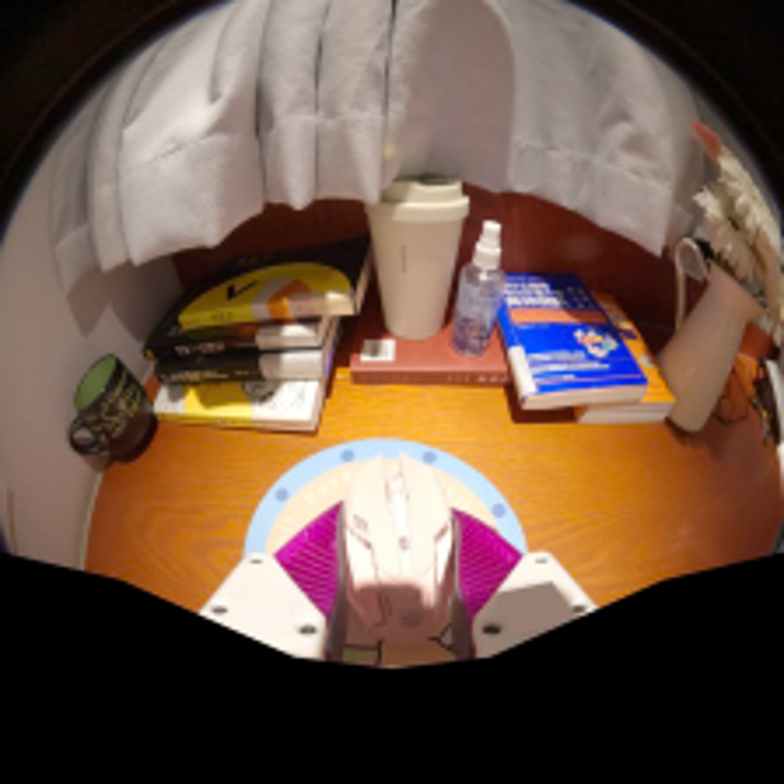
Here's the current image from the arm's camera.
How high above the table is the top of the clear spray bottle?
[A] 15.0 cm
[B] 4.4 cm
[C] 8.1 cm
[A] 15.0 cm
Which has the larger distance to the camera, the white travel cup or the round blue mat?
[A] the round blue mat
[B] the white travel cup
[A] the round blue mat
